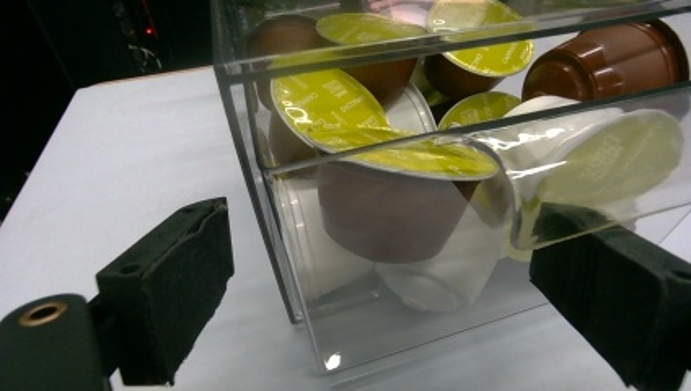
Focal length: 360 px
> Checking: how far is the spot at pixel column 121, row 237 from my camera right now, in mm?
Somewhere near 207 mm.
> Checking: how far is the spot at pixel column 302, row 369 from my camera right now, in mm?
Somewhere near 160 mm.
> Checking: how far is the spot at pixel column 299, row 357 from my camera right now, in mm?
Somewhere near 164 mm.
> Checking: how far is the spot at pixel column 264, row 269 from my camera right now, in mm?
Somewhere near 200 mm.
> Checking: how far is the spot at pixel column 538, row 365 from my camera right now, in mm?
Somewhere near 163 mm.
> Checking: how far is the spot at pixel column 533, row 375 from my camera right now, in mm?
Somewhere near 160 mm.
